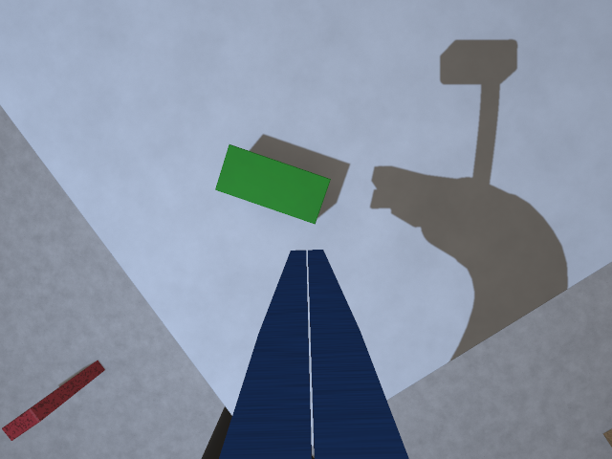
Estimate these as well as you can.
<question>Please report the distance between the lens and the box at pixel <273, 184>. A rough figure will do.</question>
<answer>11 in</answer>
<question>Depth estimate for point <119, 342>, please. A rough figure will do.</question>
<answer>53 in</answer>
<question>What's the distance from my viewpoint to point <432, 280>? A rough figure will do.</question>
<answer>14 in</answer>
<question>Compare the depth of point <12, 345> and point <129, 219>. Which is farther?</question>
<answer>point <12, 345></answer>
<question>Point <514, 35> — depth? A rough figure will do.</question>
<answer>13 in</answer>
